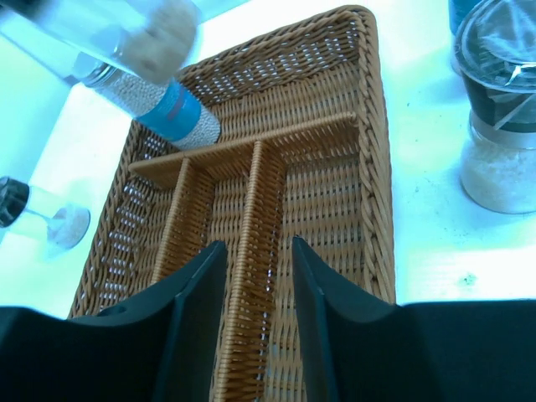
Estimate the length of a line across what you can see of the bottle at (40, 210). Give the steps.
Real size ~ 6.3 cm
Opposite edges: (32, 238), (47, 192)
Size in the image = sqrt((47 - 32)**2 + (238 - 192)**2) = 48 px
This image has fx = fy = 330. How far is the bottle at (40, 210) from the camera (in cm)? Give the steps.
Distance from the camera = focal length * real size / size in the image = 330 * 6.3 / 48 = 43.3 cm
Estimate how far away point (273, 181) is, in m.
0.29
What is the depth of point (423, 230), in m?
0.24
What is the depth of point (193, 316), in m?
0.10
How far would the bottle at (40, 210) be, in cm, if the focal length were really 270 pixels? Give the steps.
Distance from the camera = focal length * real size / size in the image = 270 * 6.3 / 48 = 35.4 cm
